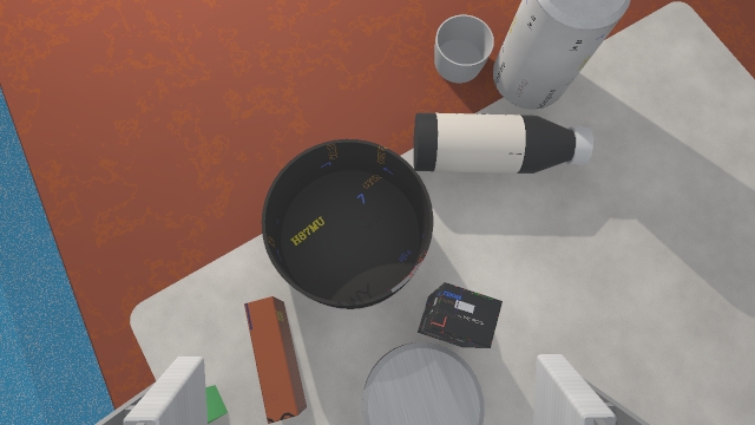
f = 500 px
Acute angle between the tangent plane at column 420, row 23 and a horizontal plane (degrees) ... 0
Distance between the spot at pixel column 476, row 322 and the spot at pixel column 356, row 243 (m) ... 0.13
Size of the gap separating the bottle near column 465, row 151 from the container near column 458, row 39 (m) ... 0.04
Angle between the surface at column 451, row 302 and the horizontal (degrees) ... 0
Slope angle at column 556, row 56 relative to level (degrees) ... 90
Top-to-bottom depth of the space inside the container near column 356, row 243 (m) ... 0.06
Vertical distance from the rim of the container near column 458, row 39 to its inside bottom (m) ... 0.03
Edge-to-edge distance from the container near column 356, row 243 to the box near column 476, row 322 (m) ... 0.02
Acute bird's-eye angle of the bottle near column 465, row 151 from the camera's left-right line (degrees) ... 1
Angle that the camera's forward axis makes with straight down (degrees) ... 15
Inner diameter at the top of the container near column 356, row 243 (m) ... 0.11
